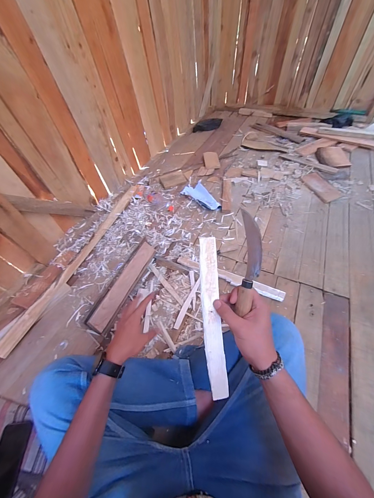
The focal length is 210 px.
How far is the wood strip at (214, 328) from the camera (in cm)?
34.2
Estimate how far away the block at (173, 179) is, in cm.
129.1
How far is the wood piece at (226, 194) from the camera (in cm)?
117.6
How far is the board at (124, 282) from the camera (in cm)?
82.3
